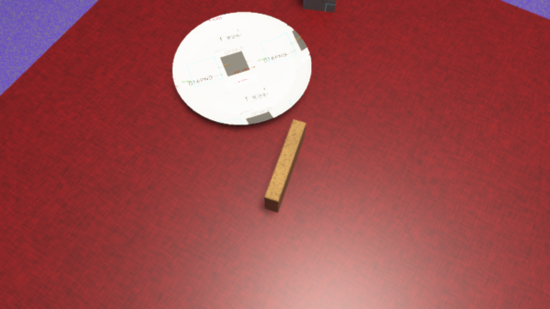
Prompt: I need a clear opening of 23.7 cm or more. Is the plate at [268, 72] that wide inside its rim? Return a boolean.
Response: False

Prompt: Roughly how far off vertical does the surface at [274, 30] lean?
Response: 67 degrees.

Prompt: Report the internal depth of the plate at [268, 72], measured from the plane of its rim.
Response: 0.9 cm.

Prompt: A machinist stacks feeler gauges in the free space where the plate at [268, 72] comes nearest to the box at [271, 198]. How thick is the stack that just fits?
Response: 2.4 cm.

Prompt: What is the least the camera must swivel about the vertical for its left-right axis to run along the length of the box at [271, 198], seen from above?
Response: 71 degrees.

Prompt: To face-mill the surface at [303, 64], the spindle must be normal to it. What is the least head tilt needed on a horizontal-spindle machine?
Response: 63 degrees.

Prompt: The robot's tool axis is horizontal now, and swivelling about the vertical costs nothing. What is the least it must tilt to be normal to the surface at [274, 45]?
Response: 90 degrees.

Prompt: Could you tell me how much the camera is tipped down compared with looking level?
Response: 64 degrees.

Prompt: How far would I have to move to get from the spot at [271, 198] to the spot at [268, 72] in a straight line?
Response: 17.8 cm.

